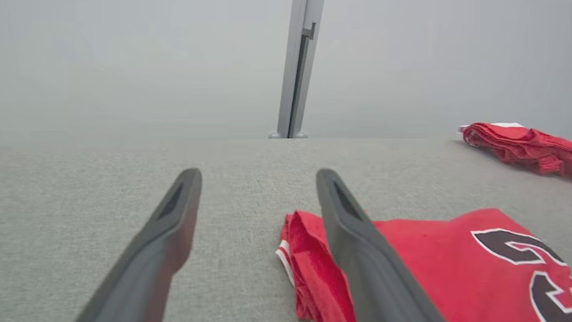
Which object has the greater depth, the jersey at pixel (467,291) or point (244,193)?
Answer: point (244,193)
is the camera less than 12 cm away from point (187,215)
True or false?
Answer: true
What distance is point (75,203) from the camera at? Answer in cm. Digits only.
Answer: 28
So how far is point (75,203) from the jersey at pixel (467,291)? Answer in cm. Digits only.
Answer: 33
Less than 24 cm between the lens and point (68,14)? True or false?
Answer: false
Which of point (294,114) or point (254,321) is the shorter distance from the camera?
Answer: point (254,321)
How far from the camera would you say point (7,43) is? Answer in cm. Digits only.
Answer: 55
